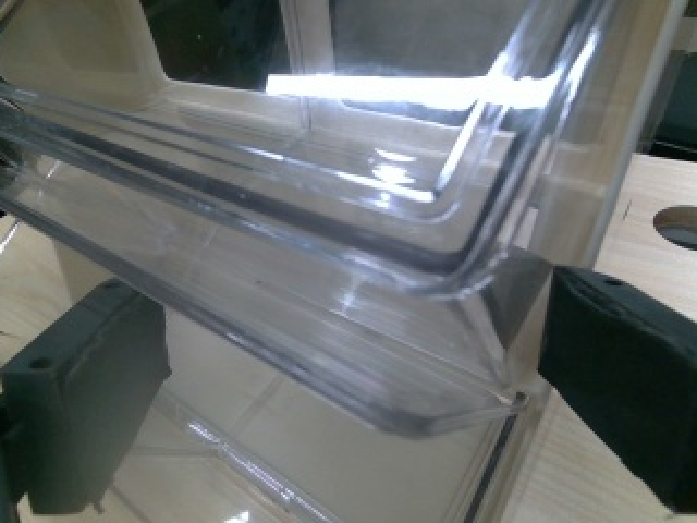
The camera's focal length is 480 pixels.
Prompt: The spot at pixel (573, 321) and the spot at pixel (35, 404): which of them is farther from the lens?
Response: My answer is the spot at pixel (573, 321).

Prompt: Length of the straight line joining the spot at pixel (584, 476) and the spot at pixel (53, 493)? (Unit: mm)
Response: Looks like 230 mm.

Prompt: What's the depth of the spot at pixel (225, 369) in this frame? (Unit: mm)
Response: 286 mm.

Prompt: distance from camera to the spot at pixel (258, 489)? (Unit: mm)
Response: That's 233 mm.

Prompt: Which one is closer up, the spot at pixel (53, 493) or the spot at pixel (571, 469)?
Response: It's the spot at pixel (53, 493).

